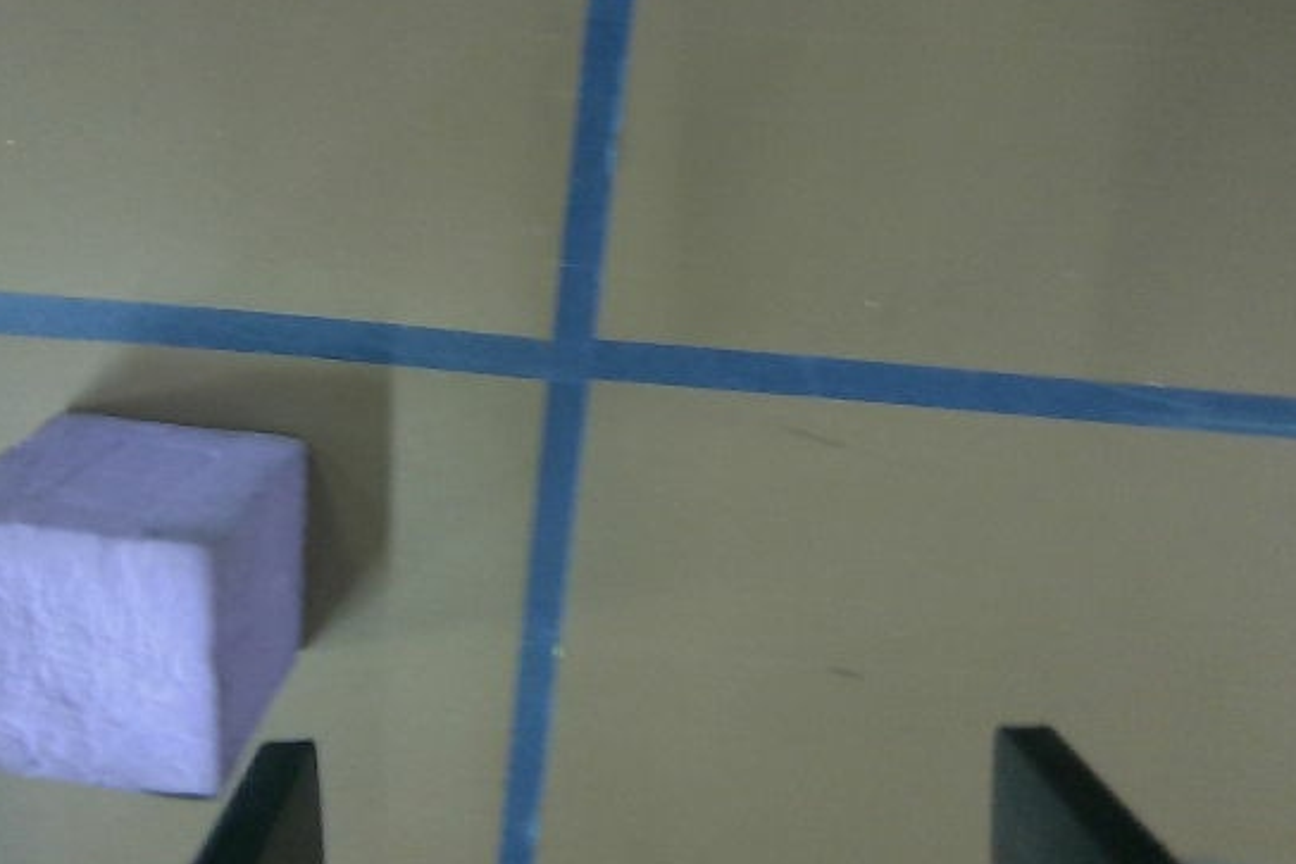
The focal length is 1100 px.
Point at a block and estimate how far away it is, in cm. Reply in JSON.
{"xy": [120, 603], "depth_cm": 20.4}
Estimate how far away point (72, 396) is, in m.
0.261
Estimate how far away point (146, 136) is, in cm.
24.4
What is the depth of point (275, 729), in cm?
28.6
